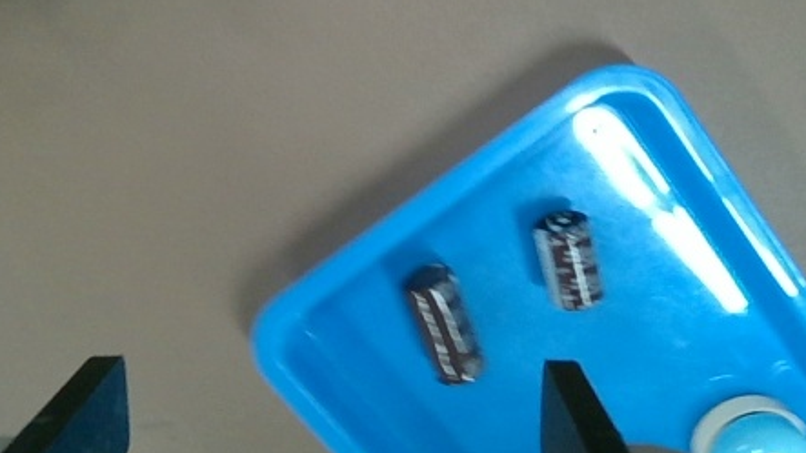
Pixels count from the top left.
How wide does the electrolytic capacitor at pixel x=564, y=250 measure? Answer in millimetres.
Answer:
about 27 millimetres
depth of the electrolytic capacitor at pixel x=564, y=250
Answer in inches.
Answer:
about 14.4 inches
